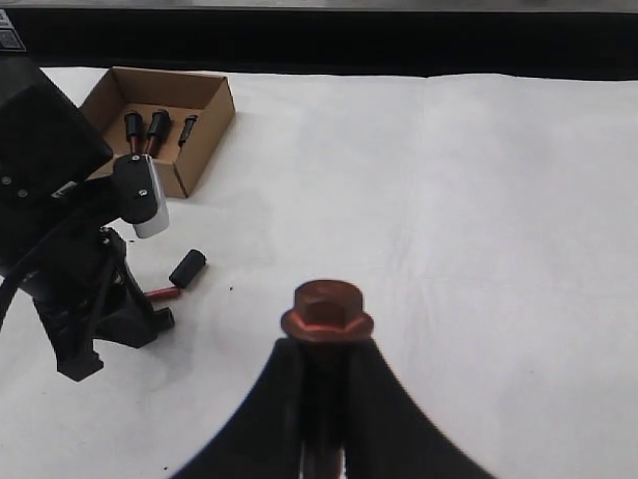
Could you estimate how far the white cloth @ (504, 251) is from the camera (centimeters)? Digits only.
46
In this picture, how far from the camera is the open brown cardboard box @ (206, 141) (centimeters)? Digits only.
54
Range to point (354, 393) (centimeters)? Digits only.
8
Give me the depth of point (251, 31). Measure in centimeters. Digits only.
68
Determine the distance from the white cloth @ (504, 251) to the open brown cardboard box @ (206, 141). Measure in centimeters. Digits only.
32
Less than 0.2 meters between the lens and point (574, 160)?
No.
